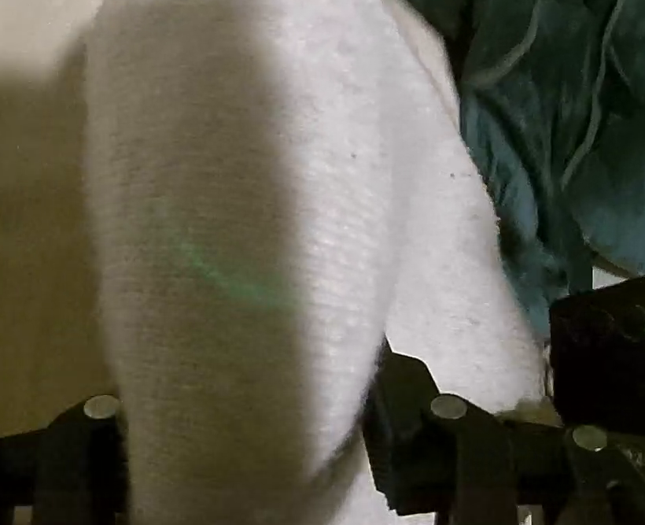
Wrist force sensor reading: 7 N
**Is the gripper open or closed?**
The gripper looks open, with the pale cloth between its black parts.

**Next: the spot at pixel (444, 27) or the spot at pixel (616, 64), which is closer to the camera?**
the spot at pixel (444, 27)

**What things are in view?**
A pale, fuzzy cloth, a dark teal cloth, and black gripper parts with round silver-coloured discs are in view.

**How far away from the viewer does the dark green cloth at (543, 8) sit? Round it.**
0.49 m

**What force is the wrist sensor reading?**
7 N

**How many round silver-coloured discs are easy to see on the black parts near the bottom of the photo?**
Three

